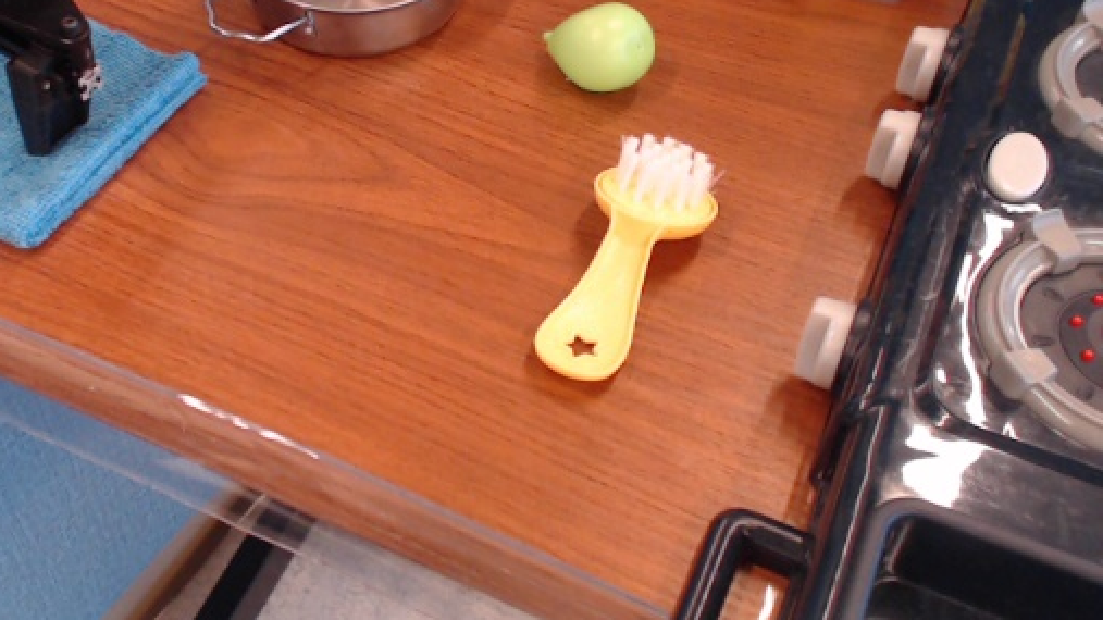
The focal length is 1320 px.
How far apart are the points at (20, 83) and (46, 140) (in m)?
0.029
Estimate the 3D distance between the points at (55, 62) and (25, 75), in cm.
1.1
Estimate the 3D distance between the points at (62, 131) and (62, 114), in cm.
0.8
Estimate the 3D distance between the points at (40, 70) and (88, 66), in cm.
1.6
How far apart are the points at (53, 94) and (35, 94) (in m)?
0.007
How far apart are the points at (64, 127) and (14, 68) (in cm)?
4.4
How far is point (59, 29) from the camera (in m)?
0.444
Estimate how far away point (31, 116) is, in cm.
47.1
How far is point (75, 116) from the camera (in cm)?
49.7
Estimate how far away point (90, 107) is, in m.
0.493
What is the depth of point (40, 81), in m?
0.455
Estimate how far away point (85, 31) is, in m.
0.445
